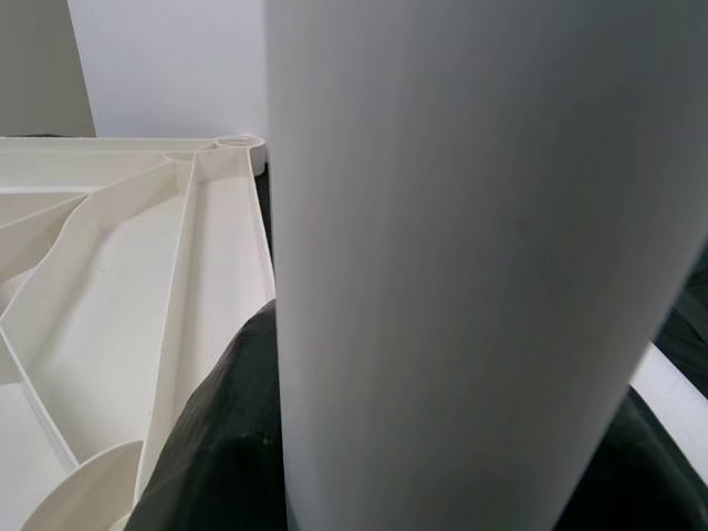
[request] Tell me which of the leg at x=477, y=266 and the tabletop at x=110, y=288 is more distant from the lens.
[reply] The tabletop
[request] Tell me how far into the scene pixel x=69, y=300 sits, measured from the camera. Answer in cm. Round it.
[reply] Roughly 25 centimetres
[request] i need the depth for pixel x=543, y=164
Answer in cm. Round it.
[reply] Roughly 4 centimetres
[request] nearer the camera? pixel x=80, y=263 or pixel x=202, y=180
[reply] Pixel x=80, y=263
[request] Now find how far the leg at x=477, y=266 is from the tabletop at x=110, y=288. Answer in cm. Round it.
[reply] Roughly 27 centimetres
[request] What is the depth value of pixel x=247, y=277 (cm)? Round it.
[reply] Roughly 28 centimetres
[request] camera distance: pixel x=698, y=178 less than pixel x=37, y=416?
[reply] Yes
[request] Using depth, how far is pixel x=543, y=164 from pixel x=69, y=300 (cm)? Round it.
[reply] Roughly 27 centimetres
